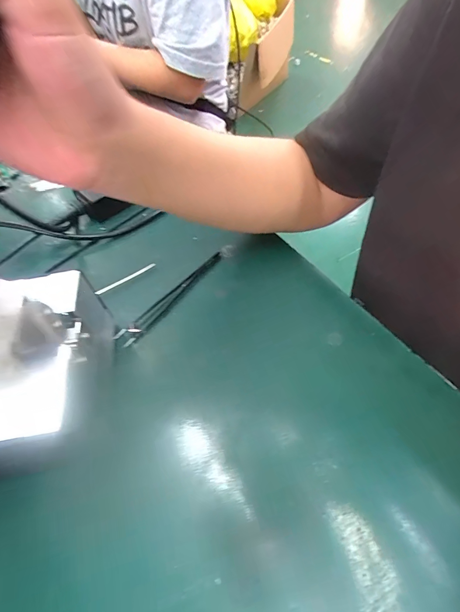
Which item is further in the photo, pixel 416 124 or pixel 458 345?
pixel 458 345

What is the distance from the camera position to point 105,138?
0.173 metres

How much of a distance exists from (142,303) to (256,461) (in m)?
0.178

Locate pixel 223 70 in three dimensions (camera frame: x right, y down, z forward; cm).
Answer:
(-1.2, -43.7, 62.0)

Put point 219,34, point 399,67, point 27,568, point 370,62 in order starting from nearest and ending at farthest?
point 27,568
point 399,67
point 370,62
point 219,34

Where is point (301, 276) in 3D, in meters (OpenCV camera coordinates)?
(0.070, -0.029, 0.331)

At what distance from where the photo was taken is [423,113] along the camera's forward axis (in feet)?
0.765

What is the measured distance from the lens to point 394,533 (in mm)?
220

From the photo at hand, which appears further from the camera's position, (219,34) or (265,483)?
(219,34)

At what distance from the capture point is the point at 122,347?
0.995 ft

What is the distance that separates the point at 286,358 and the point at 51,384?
7.17 inches

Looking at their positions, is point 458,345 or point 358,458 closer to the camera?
point 358,458

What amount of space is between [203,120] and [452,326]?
2.268 ft

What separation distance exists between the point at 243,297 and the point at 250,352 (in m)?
0.058

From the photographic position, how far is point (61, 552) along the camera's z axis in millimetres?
225

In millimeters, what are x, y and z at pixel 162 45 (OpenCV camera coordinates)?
(-114, -441, 566)

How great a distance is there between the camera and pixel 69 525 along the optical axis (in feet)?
0.766

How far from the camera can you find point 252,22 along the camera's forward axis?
1.881 meters

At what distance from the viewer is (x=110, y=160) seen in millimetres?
185

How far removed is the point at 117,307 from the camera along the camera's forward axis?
1.078 ft

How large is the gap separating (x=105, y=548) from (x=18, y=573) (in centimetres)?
5.2

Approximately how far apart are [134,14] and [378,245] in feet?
2.005

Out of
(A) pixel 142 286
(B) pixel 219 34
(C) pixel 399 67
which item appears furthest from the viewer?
(B) pixel 219 34
